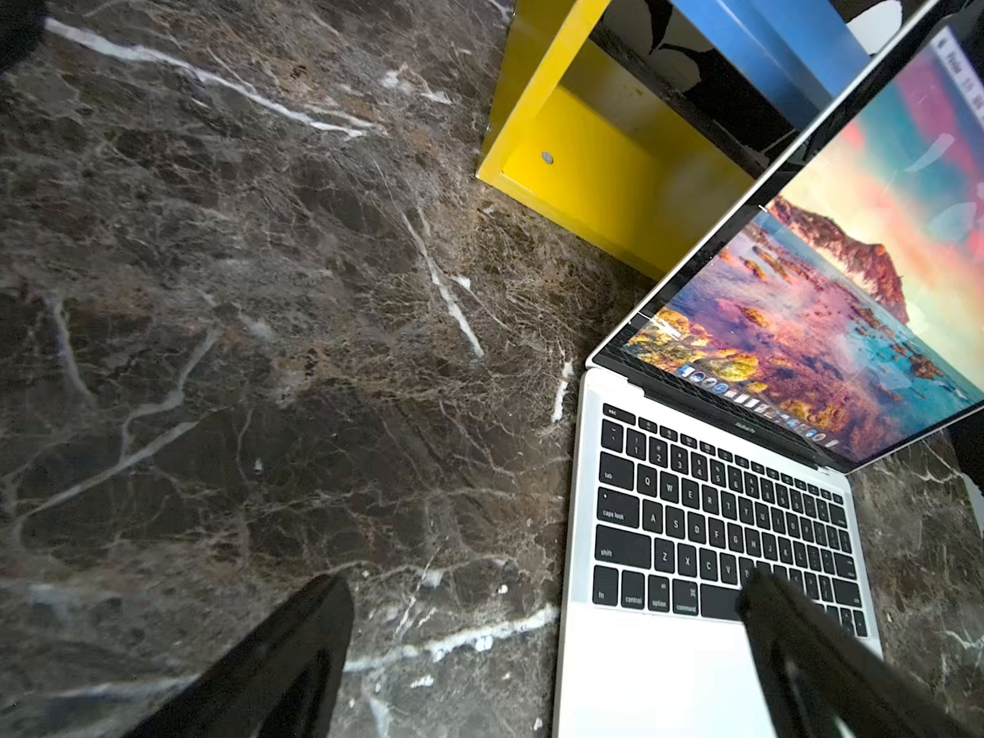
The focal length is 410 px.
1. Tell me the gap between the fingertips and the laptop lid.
0.244 metres
